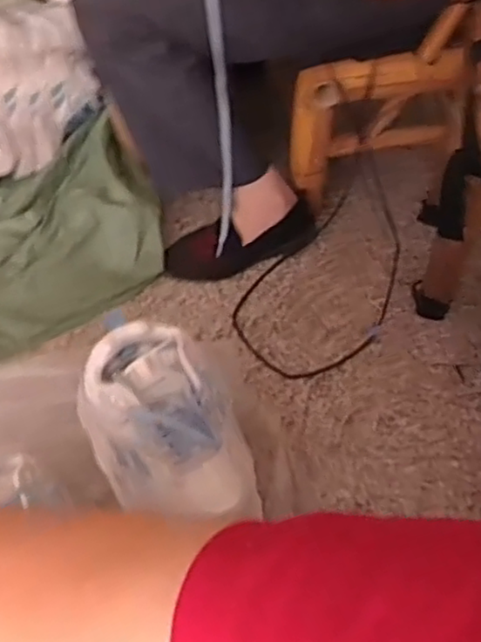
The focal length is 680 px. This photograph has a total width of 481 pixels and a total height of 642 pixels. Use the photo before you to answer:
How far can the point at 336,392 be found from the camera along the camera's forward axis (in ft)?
3.097

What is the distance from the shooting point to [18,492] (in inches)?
30.06

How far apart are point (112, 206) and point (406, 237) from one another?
465 millimetres

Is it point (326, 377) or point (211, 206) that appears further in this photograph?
point (211, 206)

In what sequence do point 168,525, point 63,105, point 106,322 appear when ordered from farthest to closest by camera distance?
point 63,105
point 106,322
point 168,525

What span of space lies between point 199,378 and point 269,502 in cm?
22.3

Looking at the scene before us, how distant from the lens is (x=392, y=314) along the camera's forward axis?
101.1cm

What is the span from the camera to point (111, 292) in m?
1.021

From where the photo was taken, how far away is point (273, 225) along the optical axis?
3.312ft

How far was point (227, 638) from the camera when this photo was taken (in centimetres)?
22.0

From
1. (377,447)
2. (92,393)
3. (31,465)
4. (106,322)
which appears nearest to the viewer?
(92,393)

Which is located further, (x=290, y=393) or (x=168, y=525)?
(x=290, y=393)

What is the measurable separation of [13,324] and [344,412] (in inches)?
19.25

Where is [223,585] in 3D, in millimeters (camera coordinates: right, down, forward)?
(-5, 85, 226)

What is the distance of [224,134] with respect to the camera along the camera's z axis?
92.0 centimetres

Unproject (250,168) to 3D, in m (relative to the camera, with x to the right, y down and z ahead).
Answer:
(0.014, -0.219, 0.968)

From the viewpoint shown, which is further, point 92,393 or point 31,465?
point 31,465

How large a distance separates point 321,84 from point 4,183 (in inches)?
22.90

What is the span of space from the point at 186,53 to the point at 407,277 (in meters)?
0.469

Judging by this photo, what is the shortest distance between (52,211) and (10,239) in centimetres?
10.6

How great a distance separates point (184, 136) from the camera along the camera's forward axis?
0.915m

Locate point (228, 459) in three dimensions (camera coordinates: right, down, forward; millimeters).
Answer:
(-12, 144, 729)

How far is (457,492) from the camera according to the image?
86.7cm
